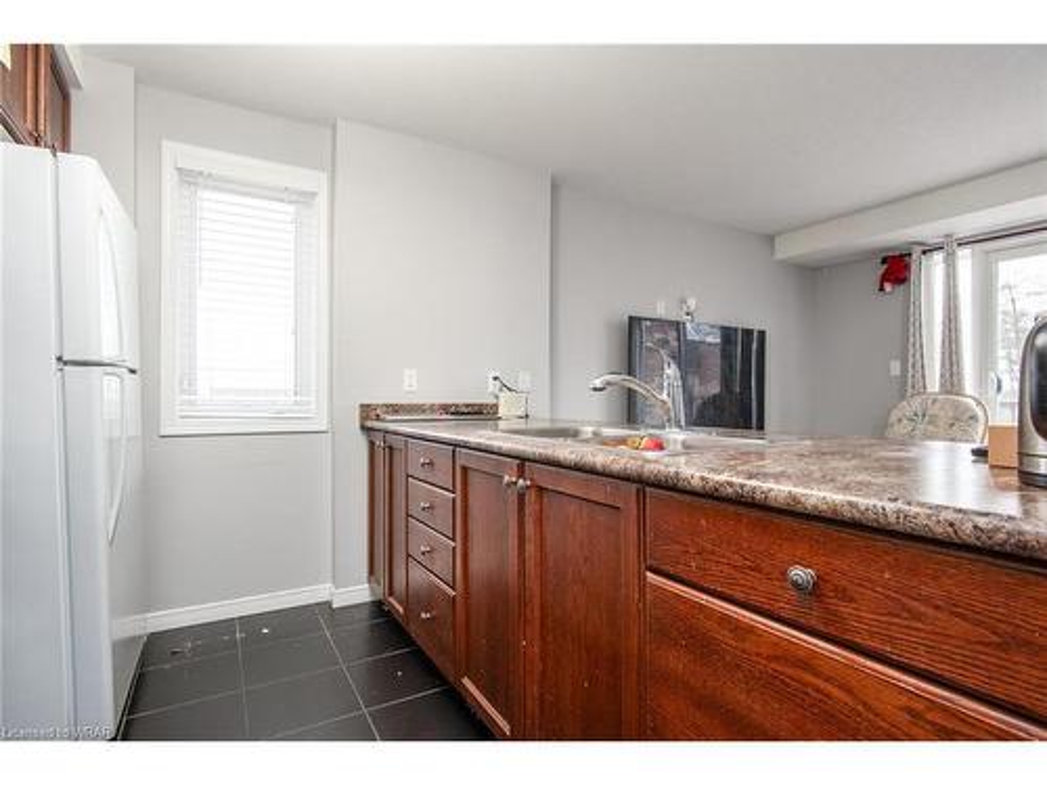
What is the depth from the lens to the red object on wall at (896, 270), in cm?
421.1
